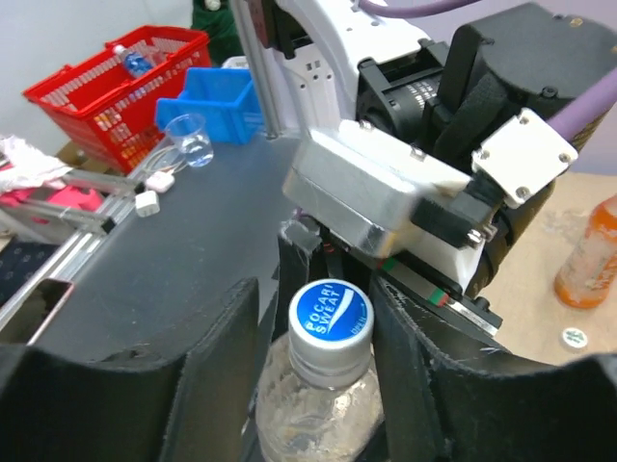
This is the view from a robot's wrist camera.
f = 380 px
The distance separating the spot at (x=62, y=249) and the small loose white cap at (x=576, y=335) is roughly 902 mm.
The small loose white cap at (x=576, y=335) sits 497 mm from the camera.
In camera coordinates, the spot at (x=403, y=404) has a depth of 89 mm.
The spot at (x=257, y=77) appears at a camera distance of 788 mm.
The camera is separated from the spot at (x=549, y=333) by 515 mm.
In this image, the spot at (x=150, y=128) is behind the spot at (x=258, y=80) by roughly 274 mm.
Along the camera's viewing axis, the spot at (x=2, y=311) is 673 mm out.
